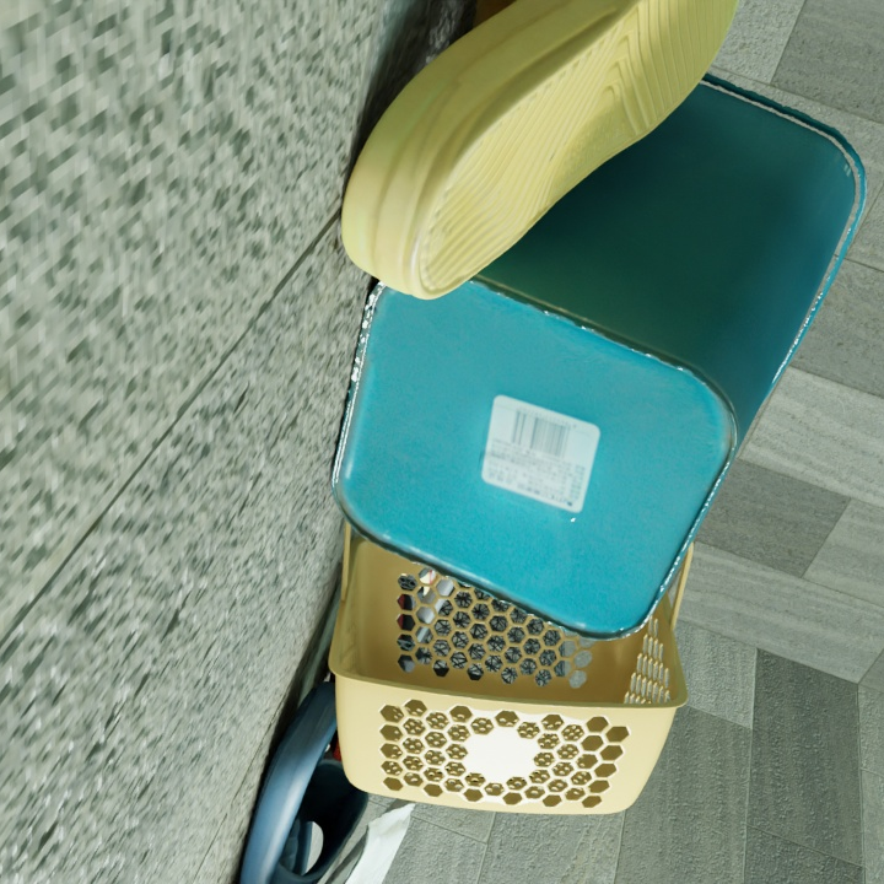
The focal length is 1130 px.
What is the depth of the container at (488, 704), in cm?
61.3
